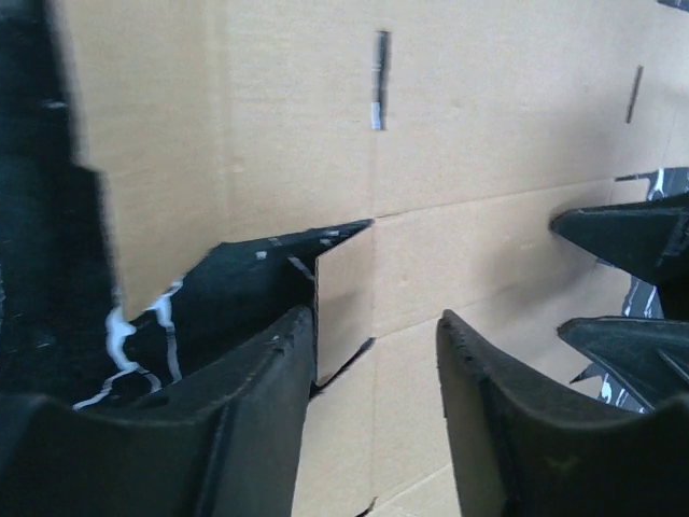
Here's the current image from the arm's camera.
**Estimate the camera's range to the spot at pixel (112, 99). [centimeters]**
The camera is 11.0 cm from the spot at pixel (112, 99).

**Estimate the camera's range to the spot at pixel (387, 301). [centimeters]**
The camera is 17.9 cm from the spot at pixel (387, 301).

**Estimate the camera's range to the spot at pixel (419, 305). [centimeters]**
The camera is 19.1 cm from the spot at pixel (419, 305).

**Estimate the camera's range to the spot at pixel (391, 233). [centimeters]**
The camera is 17.0 cm from the spot at pixel (391, 233).

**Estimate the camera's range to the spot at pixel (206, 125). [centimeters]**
The camera is 12.3 cm from the spot at pixel (206, 125).

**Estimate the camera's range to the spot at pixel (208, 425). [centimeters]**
The camera is 6.4 cm from the spot at pixel (208, 425).

